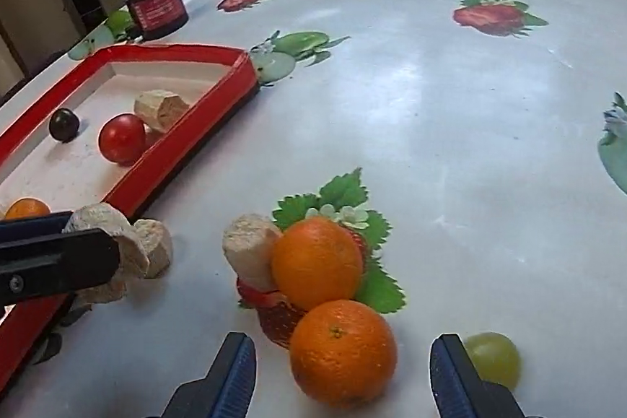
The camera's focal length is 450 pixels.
If the small red tomato at <122, 137> were shoved straight toward the orange at <343, 349>, which way would it slide in the camera's view, left or right?
Answer: right
After rotating the picture half a turn, is the small red tomato at <122, 137> on the right or left of the orange at <343, 349>?
Answer: right
With equal real widths, which would appear wider in the image: the orange at <343, 349> or the small red tomato at <122, 137>?
Answer: the orange
To drag a selection box from the center of the orange at <343, 349> to the center of the small red tomato at <122, 137> in top-origin pixel coordinates, would the y displacement be negative or positive?
Answer: negative
